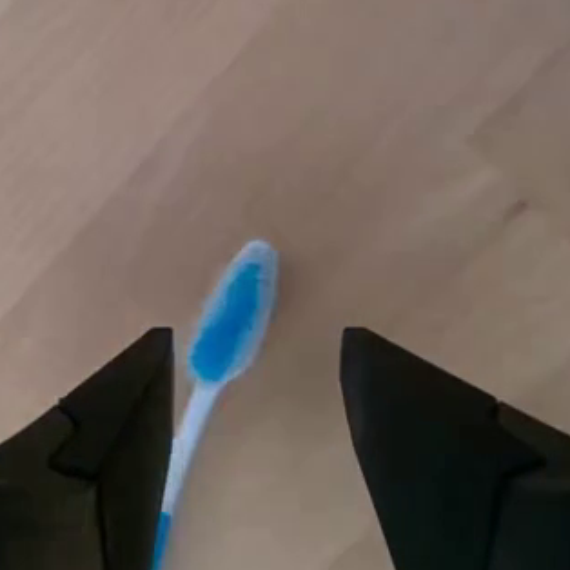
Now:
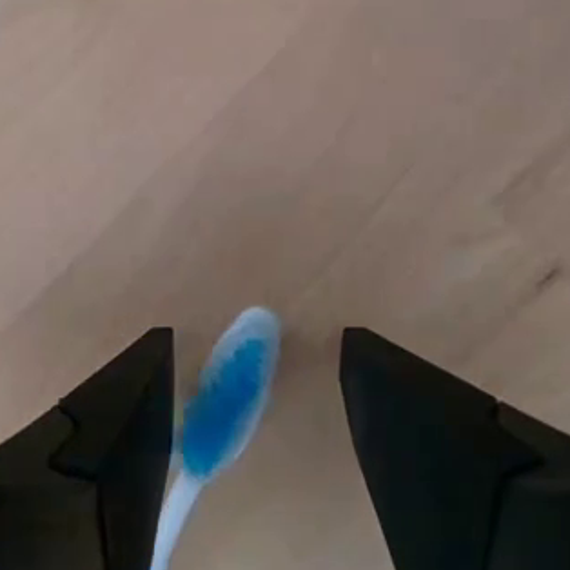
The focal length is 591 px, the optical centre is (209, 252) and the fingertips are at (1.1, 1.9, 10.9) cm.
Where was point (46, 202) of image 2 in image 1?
[73, 160]
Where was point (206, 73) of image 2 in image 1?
[210, 39]
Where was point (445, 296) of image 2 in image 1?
[427, 226]
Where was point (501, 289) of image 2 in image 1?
[476, 219]
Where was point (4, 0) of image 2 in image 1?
out of view
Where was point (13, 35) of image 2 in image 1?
[38, 15]
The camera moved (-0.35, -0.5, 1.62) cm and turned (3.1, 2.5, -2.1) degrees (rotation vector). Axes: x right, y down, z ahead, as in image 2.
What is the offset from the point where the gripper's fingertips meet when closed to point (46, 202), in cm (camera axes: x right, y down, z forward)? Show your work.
Same point in image 1: (73, 160)
Lens distortion: small
Without the rotation = (73, 160) rotated by (-3.1, -2.5, 2.1) degrees = (50, 186)
Disparity in y = 186 - 202 = -16 px
Pixels from centre = 186 - 252 = -66 px
Depth = (focal length * move down - pixels from centre * move ahead) / disparity = (591 * (-0.5) - (-66) * 1.62) / (-16) = (-295.5 - (-106.92)) / (-16) = -188.58 / (-16) = 11.8 cm
Right of the camera = (x - centre x) * depth / focal length = (46 - 209) * 11.8 / 591 = -3.3 cm
Down from the camera = (y - centre y) * depth / focal length = (202 - 252) * 11.8 / 591 = -1.0 cm
Offset = (right, down, depth) - fingertips = (-3.3, -1.0, 11.8) - (1.1, 1.9, 10.9) = (-4.4, -2.9, 0.9) cm
Between the fingers? no
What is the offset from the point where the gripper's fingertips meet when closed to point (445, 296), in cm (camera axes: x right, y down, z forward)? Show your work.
Same point in image 1: (427, 226)
Lens distortion: small
Without the rotation = (427, 226) rotated by (-3.1, -2.5, 2.1) degrees = (398, 266)
Disparity in x = 398 - 445 = -47 px
Pixels from centre = 398 - 209 = 189 px
Depth = (focal length * move right - pixels from centre * move ahead) / disparity = (591 * (-0.35) - 189 * 1.62) / (-47) = (-206.85 - 306.18) / (-47) = -513.03 / (-47) = 10.9 cm
Right of the camera = (x - centre x) * depth / focal length = (445 - 209) * 10.9 / 591 = 4.4 cm
Down from the camera = (y - centre y) * depth / focal length = (296 - 252) * 10.9 / 591 = 0.8 cm
Offset = (right, down, depth) - fingertips = (4.4, 0.8, 10.9) - (1.1, 1.9, 10.9) = (3.3, -1.1, 0.0) cm
Between the fingers? maybe
